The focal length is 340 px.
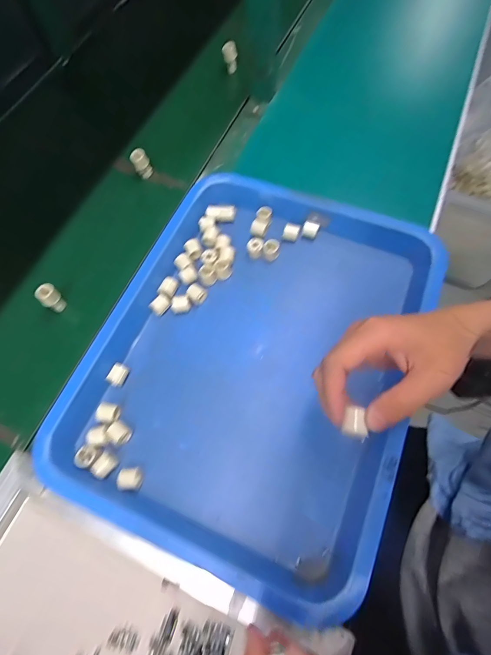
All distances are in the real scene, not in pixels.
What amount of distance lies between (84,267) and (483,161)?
1.168 meters

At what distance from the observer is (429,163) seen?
4.478 feet

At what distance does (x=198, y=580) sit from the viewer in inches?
12.40

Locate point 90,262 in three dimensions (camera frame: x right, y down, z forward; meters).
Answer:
(-0.247, -0.103, 0.543)

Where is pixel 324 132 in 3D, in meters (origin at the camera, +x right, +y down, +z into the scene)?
(0.288, -0.713, 1.248)

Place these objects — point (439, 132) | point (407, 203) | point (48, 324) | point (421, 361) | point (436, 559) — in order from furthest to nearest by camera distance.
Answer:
point (407, 203) > point (439, 132) > point (48, 324) > point (436, 559) > point (421, 361)

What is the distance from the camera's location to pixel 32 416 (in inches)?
17.31

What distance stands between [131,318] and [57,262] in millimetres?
194

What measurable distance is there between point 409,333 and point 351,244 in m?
0.237

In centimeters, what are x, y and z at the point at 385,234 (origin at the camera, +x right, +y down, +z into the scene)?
(18.0, -11.9, 43.8)

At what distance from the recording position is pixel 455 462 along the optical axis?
477mm

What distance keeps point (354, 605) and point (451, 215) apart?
1011mm

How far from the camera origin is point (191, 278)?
0.441 metres

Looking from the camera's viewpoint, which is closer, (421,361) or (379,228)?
(421,361)

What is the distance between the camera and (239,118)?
0.599m

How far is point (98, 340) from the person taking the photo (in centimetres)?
43.1

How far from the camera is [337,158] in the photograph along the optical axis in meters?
1.355

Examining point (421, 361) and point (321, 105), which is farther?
point (321, 105)

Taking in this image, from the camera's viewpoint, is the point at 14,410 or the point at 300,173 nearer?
the point at 14,410

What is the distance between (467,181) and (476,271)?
289 mm

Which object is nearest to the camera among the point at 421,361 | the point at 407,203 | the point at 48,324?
the point at 421,361

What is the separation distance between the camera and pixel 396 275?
17.47 inches

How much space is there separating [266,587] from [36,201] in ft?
2.514
